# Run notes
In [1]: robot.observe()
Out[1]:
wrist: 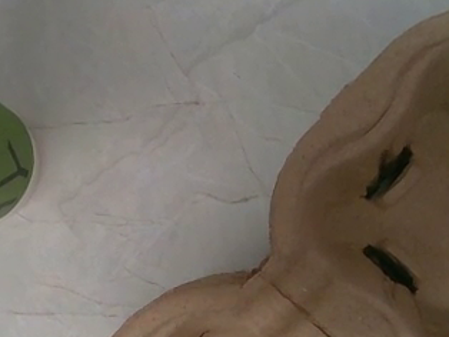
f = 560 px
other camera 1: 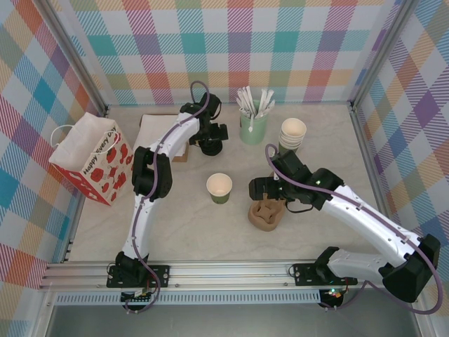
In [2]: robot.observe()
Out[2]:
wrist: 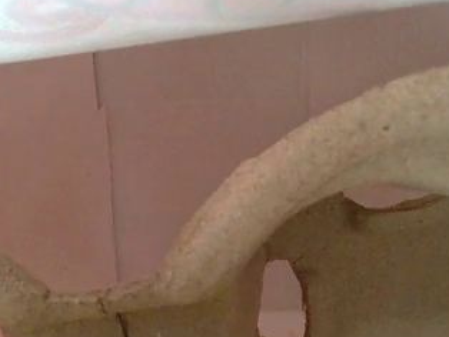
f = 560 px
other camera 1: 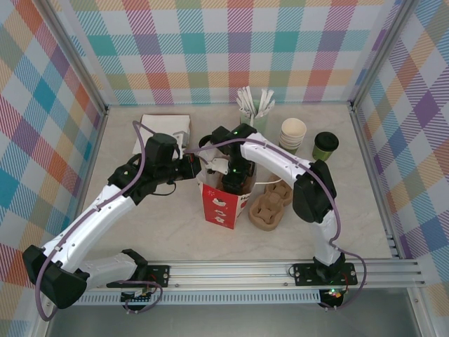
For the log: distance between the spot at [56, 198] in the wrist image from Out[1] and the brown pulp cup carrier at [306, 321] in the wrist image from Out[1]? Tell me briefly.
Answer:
Around 6.6 in, point to point.
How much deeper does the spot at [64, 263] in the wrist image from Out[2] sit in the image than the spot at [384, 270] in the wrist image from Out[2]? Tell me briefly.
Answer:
Roughly 3.4 in farther from the camera.
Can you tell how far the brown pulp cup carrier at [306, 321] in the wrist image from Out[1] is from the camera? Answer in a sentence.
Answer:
I'd estimate 6.4 in.
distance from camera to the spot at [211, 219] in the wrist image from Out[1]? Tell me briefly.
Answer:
Estimated at 10.8 in.
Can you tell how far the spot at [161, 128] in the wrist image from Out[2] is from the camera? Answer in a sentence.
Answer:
The spot at [161, 128] in the wrist image from Out[2] sits about 6.9 in away.
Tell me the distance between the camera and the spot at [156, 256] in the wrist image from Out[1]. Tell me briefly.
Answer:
Estimated at 10.8 in.
